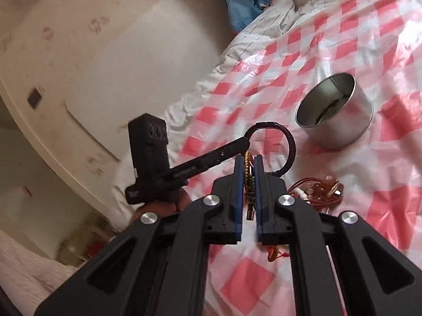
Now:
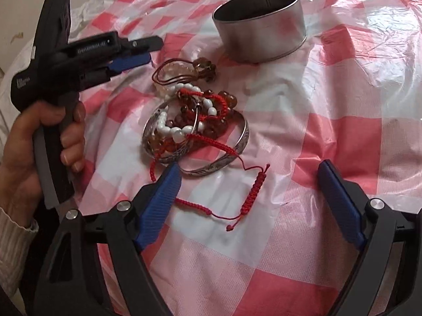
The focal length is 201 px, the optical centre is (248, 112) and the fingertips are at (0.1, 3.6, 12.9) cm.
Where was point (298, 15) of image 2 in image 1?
[361, 96]
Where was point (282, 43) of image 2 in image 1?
[354, 128]
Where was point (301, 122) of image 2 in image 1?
[369, 200]
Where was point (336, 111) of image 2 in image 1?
[395, 188]
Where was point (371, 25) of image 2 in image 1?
out of view
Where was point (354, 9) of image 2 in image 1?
[406, 67]
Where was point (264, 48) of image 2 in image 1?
[341, 138]
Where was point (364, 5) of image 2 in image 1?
[414, 57]
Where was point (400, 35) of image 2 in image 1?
out of view
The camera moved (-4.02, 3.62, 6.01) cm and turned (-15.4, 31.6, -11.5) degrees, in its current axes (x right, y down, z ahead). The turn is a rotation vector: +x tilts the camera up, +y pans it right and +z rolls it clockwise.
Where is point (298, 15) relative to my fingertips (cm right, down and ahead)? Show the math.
Match in image 1: (361, 96)
Lens distortion: too large to triangulate
Depth ~ 17.2 cm
Right of the camera ~ 4.7 cm
Down from the camera ~ -9.2 cm
From the fingertips = (right, down, depth) - fingertips = (4.7, -9.2, 17.2) - (0.1, 3.6, 12.9) = (4.6, -12.8, 4.3) cm
Would closing now pinch that exact spot? no
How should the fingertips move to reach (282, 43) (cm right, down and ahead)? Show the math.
Match in image 1: (354, 128)
Lens distortion: too large to triangulate
Depth ~ 18.4 cm
Right of the camera ~ 3.2 cm
Down from the camera ~ -6.6 cm
From the fingertips = (right, down, depth) - fingertips = (3.2, -6.6, 18.4) - (0.1, 3.6, 12.9) = (3.1, -10.2, 5.5) cm
Would closing now pinch that exact spot? no
